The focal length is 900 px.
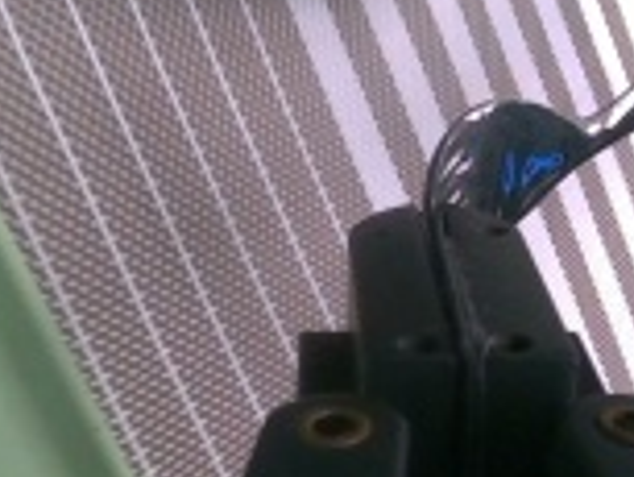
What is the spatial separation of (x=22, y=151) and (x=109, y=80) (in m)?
0.022

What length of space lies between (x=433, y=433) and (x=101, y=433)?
2.97 inches

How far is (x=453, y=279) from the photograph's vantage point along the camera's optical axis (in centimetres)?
9.9

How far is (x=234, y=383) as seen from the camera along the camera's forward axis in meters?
0.175

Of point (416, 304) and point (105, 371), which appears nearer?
point (416, 304)

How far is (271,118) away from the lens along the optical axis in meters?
0.190

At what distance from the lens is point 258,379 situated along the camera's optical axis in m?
0.179

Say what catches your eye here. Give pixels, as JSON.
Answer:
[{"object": "spoon", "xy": [507, 163]}]

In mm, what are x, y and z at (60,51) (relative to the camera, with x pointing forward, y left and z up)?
(162, 46, 33)

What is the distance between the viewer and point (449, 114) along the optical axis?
22.6 cm

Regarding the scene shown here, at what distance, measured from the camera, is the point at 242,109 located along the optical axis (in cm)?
18.6

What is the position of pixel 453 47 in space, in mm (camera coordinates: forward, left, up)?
(231, -35, 49)

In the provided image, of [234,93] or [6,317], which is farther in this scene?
[234,93]

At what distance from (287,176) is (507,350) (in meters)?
0.110

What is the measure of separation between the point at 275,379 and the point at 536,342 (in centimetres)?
10.3

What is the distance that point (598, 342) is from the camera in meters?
0.251

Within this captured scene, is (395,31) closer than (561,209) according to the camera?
Yes

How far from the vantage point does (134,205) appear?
16.7 cm
